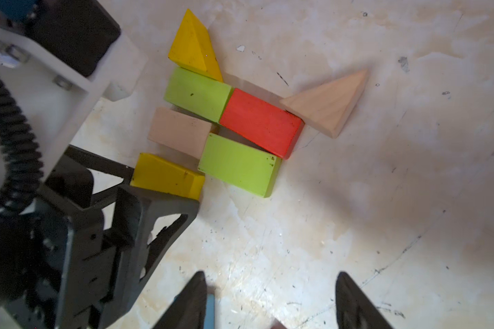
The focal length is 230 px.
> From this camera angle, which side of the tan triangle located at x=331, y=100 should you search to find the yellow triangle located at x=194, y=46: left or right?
left
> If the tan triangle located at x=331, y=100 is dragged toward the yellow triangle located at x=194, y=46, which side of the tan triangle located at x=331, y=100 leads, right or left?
left
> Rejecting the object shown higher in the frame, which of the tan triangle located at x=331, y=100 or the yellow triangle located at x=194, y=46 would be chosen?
the tan triangle
